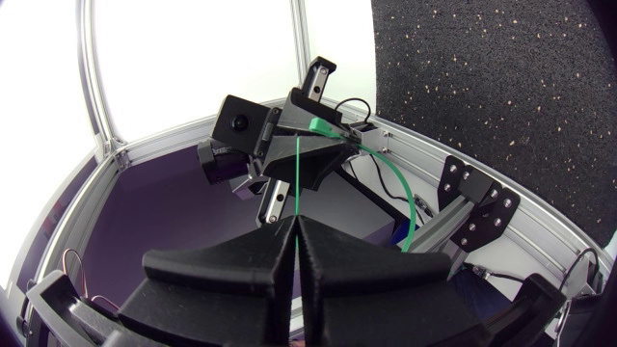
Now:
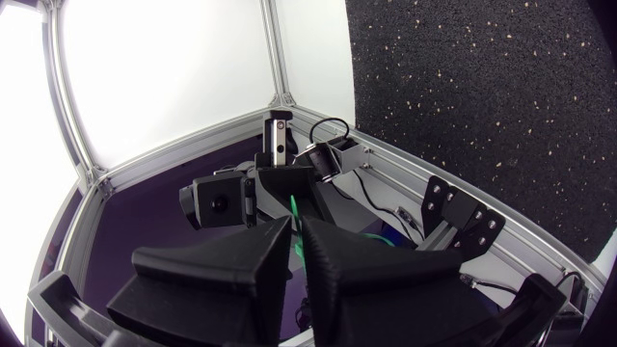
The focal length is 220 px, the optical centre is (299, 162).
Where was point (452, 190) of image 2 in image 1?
[468, 169]
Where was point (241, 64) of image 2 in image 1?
[268, 52]
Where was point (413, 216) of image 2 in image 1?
[428, 202]
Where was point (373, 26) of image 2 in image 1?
[395, 17]
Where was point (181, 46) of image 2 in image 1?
[212, 30]
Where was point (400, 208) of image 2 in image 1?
[416, 195]
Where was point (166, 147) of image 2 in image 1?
[188, 125]
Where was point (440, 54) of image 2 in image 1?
[455, 40]
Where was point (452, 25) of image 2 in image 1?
[465, 14]
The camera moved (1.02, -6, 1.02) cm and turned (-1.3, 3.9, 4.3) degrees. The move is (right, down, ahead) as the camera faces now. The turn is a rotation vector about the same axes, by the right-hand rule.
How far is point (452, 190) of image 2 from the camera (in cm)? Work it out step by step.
Match in image 1: (468, 169)
Lens distortion: too large to triangulate
Estimated depth ≈ 28.6 cm
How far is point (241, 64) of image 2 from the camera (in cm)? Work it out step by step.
Match in image 1: (268, 52)
Lens distortion: too large to triangulate
Estimated depth ≈ 66.6 cm
